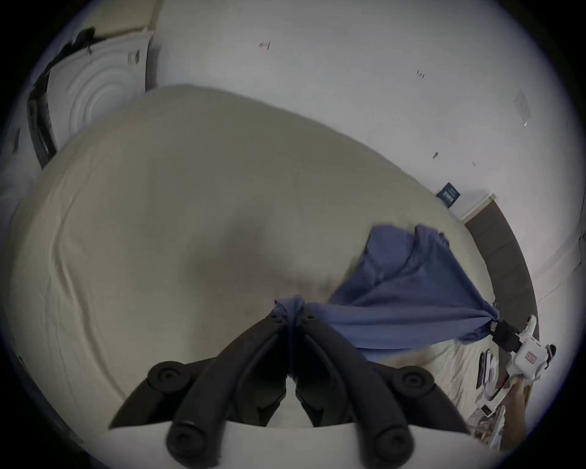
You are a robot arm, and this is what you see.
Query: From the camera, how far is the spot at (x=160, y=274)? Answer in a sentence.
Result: Along the camera's viewing axis, the spot at (x=160, y=274) is 16.0 centimeters out.
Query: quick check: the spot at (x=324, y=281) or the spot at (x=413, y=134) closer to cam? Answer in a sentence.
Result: Between the spot at (x=324, y=281) and the spot at (x=413, y=134), the one closer to the camera is the spot at (x=324, y=281).
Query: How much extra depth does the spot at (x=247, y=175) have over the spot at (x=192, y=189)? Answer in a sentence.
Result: The camera's distance to the spot at (x=247, y=175) is greater than its distance to the spot at (x=192, y=189) by 5.8 centimeters.
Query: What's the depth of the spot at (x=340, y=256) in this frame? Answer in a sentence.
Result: From the lens, the spot at (x=340, y=256) is about 26.7 centimeters away.
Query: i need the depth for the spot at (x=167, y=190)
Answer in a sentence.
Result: The distance between the lens and the spot at (x=167, y=190) is 21.9 centimeters.
